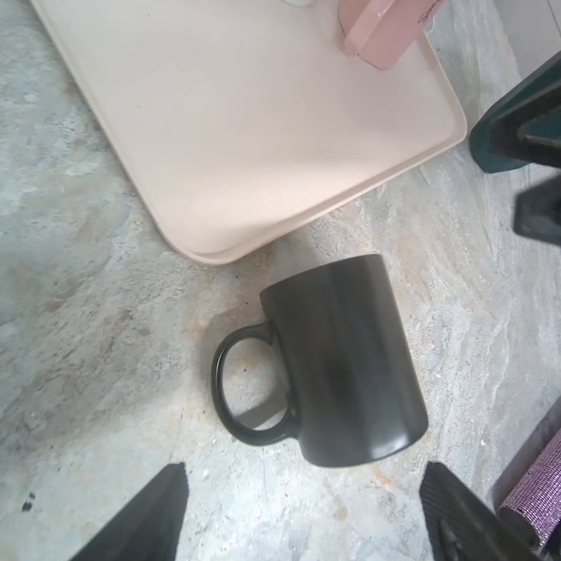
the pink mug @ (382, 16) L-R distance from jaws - right 6.9 centimeters
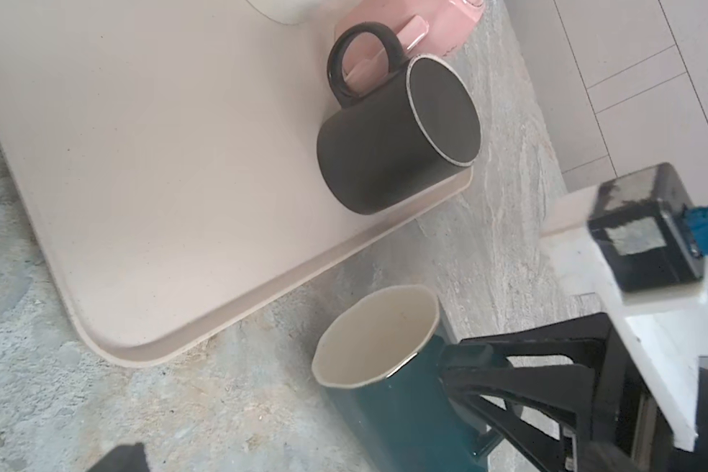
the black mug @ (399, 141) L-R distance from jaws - right 2.0 centimeters
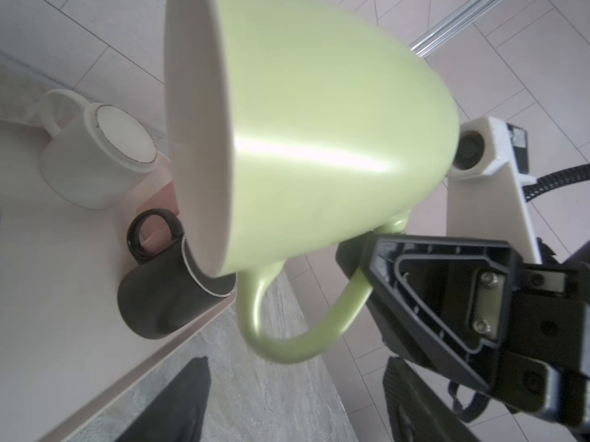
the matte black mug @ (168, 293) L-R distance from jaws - left 12.3 centimeters
